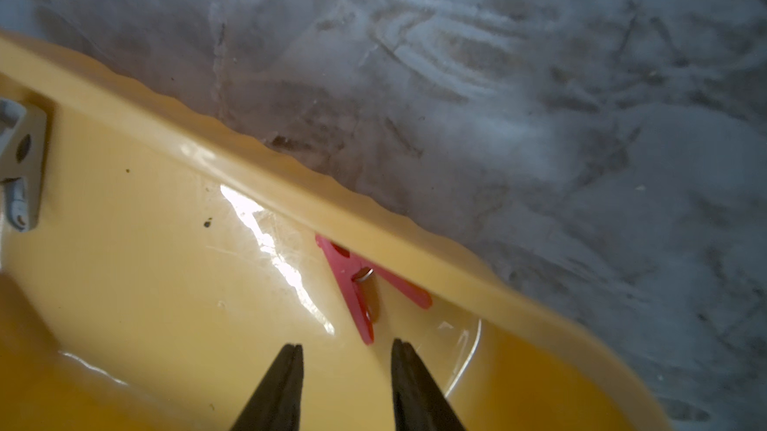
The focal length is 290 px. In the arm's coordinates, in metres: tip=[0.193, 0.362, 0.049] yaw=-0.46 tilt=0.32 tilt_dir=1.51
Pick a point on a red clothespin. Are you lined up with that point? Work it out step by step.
Red clothespin: pixel (352, 268)
Where the gripper would land: (358, 313)
Offset right in the picture ≈ -0.002 m
Offset up in the picture ≈ 0.018 m
Picture right, in the arm's axes = (cos(yaw), sin(yaw)) = (cos(-0.46), sin(-0.46)) = (0.896, -0.444)
Picture up, in the arm's axes = (-sin(yaw), cos(yaw)) = (0.444, 0.896)
Move = offset right × picture right + offset up × picture up = -0.002 × (0.896, -0.444) + 0.018 × (0.444, 0.896) = (0.006, 0.017) m
Goal = tip + move = (0.193, 0.362) + (0.006, 0.017) = (0.199, 0.379) m
Length of the move = √(0.006² + 0.017²) = 0.018 m
Lined up (within 0.02 m)? 0.018 < 0.02, so yes
